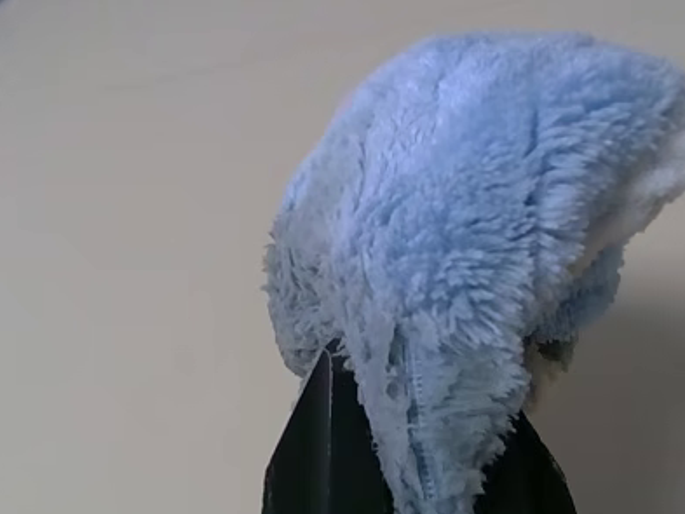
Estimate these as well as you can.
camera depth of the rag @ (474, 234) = 8.2 centimeters.
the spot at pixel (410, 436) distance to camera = 7.9 centimeters.
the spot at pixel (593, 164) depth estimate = 8.4 centimeters.
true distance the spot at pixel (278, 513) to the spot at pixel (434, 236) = 3.8 centimeters.
